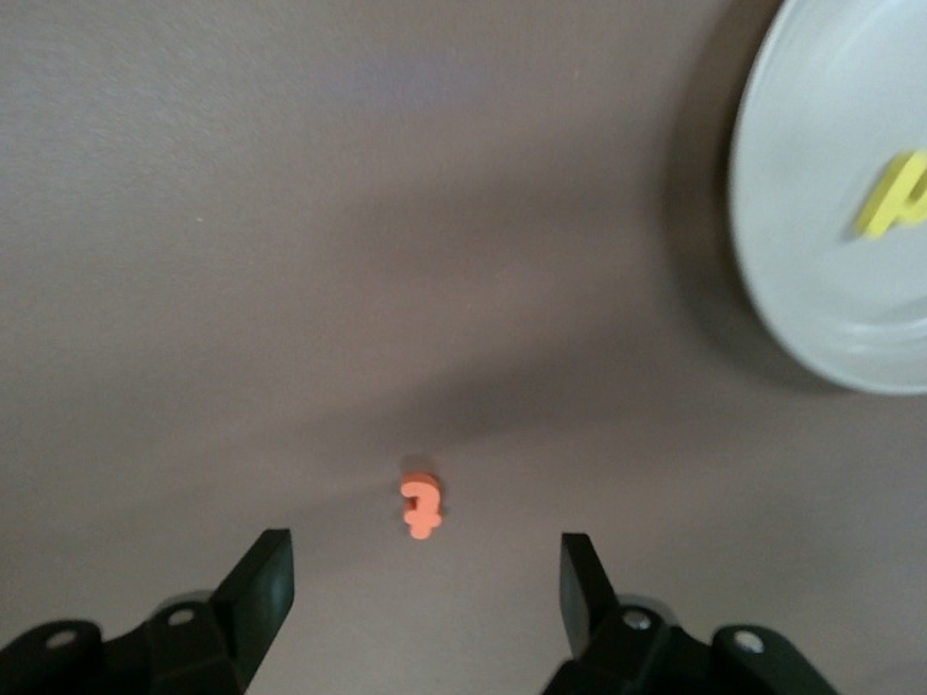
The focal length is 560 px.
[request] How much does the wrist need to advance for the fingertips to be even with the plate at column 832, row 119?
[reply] About 0.063 m.
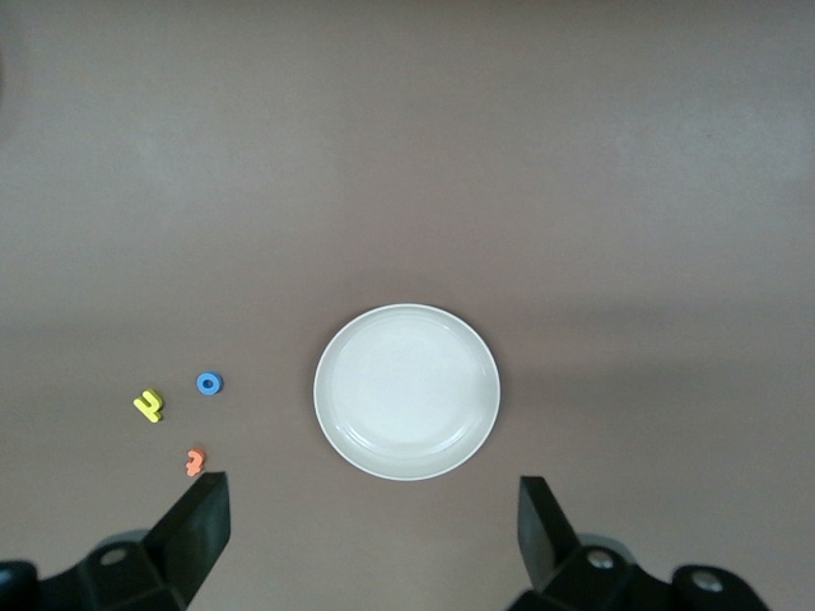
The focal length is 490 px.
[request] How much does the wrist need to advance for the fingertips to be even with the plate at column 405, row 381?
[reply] About 0.374 m.
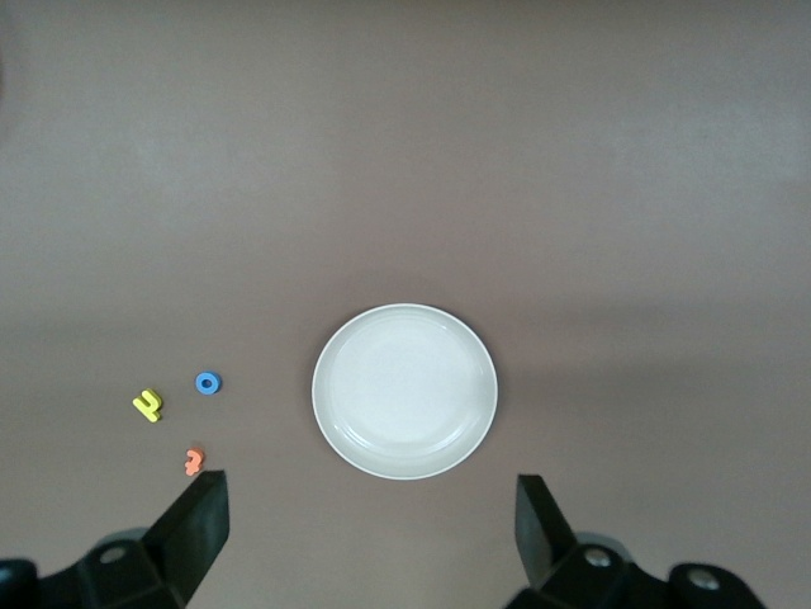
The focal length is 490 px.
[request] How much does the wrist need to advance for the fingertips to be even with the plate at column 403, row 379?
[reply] About 0.373 m.
